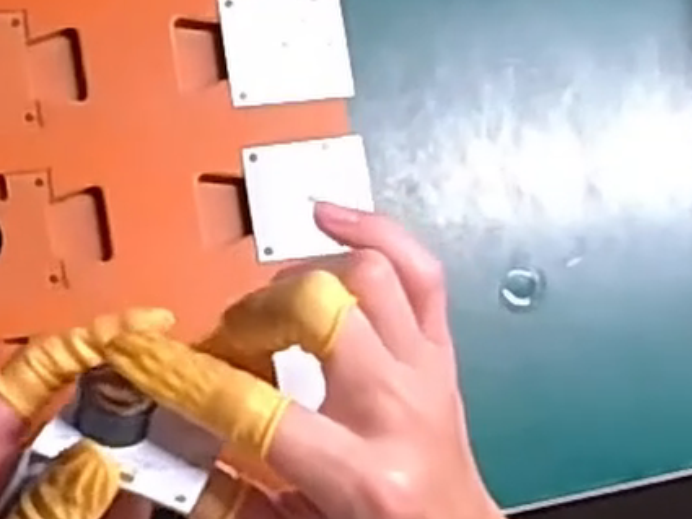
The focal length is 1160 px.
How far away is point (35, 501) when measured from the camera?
305 mm

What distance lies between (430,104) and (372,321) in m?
0.211

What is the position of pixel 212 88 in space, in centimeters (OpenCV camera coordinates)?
(-5.2, -6.4, 45.0)

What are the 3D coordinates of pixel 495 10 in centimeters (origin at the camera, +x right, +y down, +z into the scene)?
(6.4, -10.6, 52.1)

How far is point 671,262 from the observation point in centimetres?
52.7

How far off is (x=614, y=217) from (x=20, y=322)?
0.844 feet

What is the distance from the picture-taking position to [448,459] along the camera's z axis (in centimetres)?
34.2

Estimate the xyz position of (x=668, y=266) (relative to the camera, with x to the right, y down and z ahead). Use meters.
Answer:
(0.143, 0.004, 0.527)

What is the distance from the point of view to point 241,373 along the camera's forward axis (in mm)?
317

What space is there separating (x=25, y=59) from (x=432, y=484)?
22.4 cm

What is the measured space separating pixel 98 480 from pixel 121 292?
0.445 feet

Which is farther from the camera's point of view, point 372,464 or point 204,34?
point 204,34

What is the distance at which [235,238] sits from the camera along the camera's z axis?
0.441 meters

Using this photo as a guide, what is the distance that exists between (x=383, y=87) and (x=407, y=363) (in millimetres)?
208

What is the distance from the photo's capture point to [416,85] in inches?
20.15

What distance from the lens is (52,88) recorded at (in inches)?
17.14

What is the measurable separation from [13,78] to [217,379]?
17.6 centimetres

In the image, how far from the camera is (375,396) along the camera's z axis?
31.6 cm

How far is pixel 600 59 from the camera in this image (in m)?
0.529
